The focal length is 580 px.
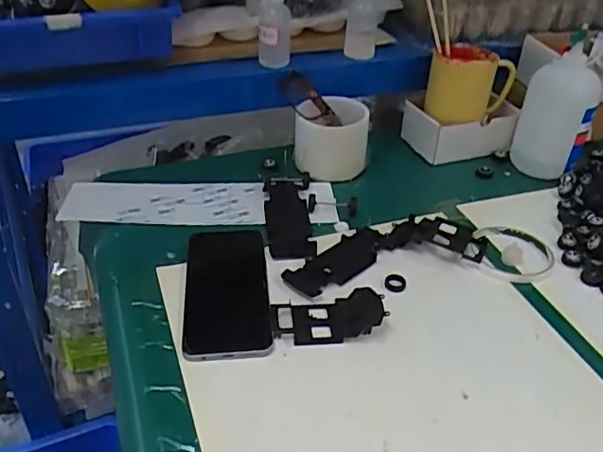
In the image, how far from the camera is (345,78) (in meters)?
0.77

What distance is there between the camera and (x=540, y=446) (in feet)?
1.39

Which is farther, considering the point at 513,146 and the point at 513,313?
the point at 513,146

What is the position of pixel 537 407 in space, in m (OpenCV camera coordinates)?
(0.182, 0.140, 0.451)

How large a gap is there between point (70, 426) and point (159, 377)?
1.869 feet

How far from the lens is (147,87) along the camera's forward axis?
2.320 ft

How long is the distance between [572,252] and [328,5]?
0.43 m

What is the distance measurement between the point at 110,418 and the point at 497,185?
0.69 metres

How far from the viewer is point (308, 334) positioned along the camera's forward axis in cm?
49.9

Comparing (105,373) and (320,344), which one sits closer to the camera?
(320,344)

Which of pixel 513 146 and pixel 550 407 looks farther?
pixel 513 146

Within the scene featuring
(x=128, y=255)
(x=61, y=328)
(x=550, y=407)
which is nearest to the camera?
(x=550, y=407)

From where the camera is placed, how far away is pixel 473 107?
28.76 inches

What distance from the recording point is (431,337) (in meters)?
0.49

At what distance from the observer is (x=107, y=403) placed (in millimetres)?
951

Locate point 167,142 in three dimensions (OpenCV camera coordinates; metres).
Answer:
(-0.233, -0.145, 1.013)

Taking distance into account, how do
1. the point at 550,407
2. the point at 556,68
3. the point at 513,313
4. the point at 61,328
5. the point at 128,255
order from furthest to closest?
the point at 61,328
the point at 556,68
the point at 128,255
the point at 513,313
the point at 550,407

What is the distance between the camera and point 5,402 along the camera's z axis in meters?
1.10

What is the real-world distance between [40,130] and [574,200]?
0.62 metres

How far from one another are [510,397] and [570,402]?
46mm

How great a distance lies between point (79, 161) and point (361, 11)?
0.64 meters

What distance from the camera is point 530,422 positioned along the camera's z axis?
1.444 feet

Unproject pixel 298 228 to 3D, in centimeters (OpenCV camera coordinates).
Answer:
(-0.3, 0.2, 60.3)
